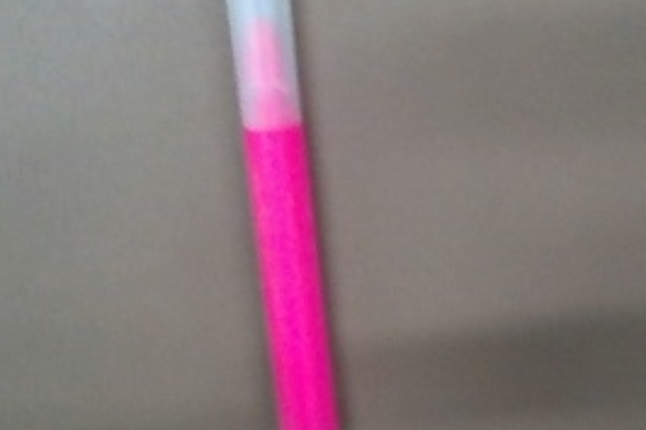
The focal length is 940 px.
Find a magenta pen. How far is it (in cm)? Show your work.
Location: (256, 3)
Endpoints: (255, 229), (315, 222)
Size in pixels = sqrt((315 - 255)^2 + (229 - 222)^2) = 60 px
True size: about 1.6 cm
Depth = focal length * true size / size in pixels = 940 * 1.6 / 60 = 25.1 cm
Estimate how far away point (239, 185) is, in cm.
25.3
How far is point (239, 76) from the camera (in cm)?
23.9
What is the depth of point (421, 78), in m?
0.242
